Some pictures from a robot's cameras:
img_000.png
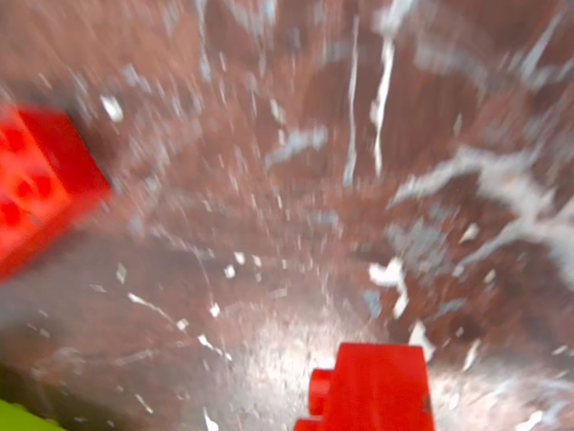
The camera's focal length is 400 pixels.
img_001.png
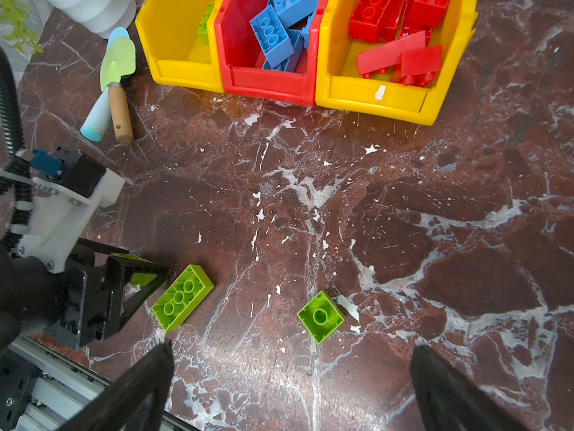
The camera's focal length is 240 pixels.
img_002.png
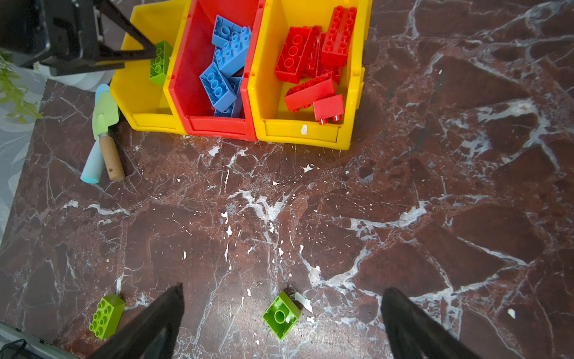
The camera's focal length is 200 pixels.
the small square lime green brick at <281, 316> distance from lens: 23.9 centimetres
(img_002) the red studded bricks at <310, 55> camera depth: 27.4 centimetres
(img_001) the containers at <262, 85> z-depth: 28.2 centimetres
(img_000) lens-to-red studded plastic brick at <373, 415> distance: 6.5 centimetres
